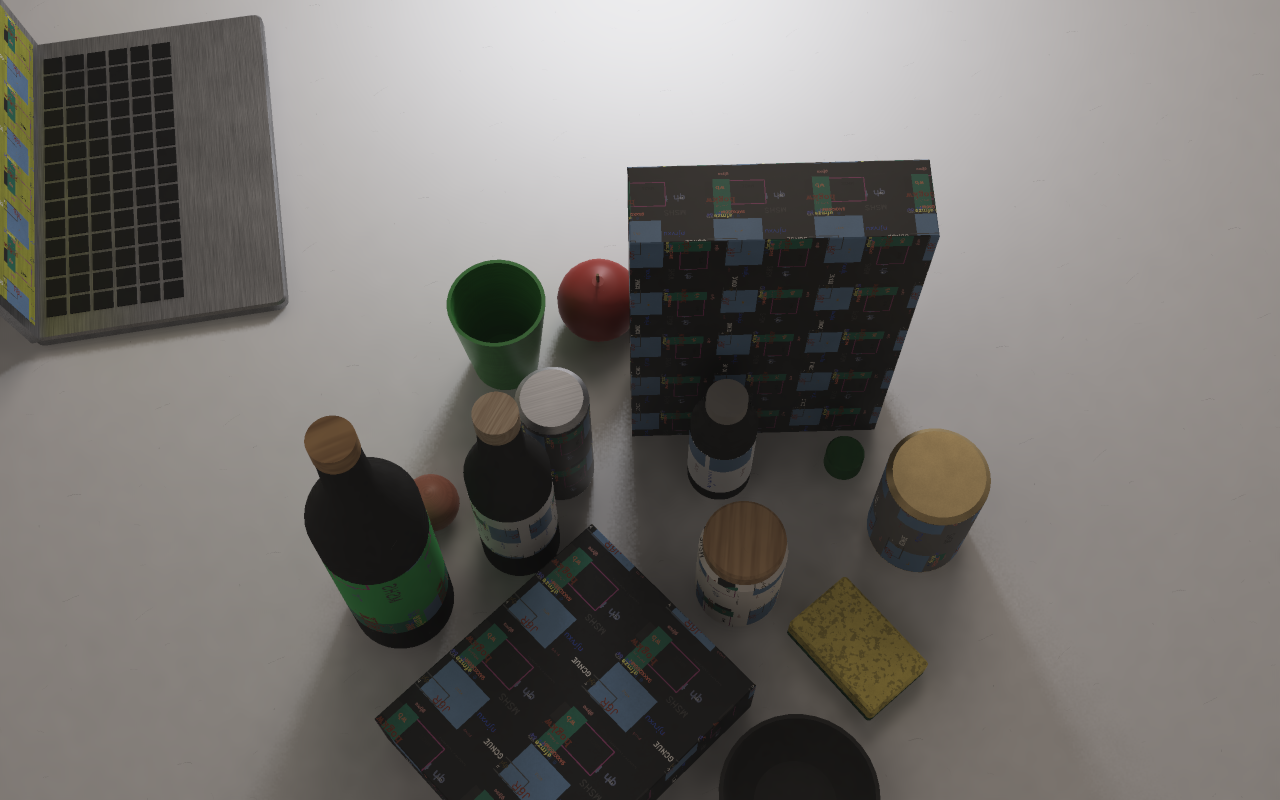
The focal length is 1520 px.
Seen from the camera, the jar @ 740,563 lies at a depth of 1046 mm.
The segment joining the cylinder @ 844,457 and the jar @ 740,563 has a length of 172 mm.
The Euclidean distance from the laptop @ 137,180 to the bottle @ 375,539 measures 510 mm.
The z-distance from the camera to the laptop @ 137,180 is 1294 mm.
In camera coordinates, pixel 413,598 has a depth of 1047 mm.
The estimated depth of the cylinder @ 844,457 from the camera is 1177 mm.
